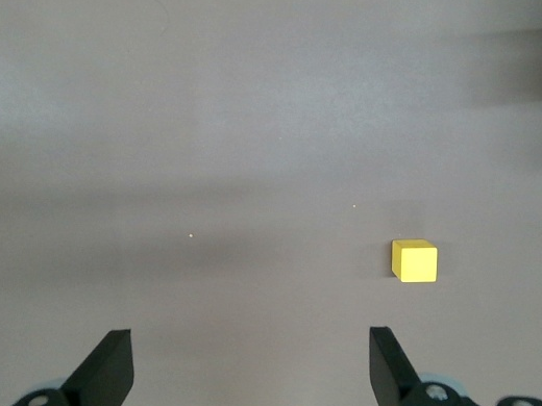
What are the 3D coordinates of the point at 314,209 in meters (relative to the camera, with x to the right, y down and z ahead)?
(0.064, 0.010, 0.600)

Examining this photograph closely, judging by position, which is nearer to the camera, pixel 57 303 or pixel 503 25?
pixel 503 25

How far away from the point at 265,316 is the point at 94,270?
271 millimetres

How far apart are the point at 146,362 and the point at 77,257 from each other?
19.7 centimetres

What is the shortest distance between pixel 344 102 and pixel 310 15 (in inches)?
5.14

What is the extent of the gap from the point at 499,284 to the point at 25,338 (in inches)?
29.15

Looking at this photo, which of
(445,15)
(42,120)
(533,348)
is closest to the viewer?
(445,15)

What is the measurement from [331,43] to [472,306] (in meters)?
0.450

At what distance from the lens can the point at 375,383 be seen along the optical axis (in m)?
0.151

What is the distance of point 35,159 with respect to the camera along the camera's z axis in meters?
0.593

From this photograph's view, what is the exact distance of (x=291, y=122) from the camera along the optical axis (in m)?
0.578

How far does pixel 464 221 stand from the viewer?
0.597 metres

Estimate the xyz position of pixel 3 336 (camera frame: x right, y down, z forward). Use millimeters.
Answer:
(-418, 209, 640)

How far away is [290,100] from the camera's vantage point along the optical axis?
0.573 meters

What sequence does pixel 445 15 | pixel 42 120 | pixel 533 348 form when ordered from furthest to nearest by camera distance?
1. pixel 533 348
2. pixel 42 120
3. pixel 445 15

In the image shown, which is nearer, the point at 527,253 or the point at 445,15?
the point at 445,15

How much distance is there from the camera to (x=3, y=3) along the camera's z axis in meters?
0.556

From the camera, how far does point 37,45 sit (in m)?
0.565

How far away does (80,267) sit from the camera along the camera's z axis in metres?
0.620

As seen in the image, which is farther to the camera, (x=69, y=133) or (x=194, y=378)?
(x=194, y=378)

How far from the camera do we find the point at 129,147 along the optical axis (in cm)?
58.9

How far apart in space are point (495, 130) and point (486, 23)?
0.151m

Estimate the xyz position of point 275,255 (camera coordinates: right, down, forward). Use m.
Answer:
(0.007, 0.079, 0.612)
